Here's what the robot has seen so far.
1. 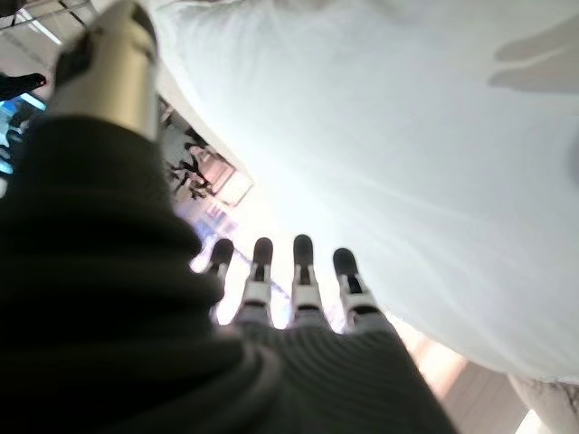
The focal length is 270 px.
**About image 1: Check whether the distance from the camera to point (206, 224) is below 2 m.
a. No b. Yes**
a.

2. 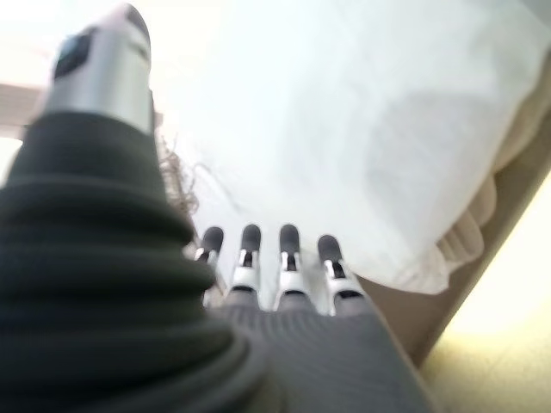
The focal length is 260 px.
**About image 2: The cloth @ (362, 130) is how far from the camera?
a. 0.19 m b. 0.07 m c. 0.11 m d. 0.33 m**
d.

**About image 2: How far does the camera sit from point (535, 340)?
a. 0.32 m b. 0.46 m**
b.

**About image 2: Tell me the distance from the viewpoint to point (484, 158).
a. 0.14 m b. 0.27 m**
b.

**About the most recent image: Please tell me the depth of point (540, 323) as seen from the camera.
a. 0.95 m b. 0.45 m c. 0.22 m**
b.

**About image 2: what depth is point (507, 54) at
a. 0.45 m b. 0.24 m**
b.

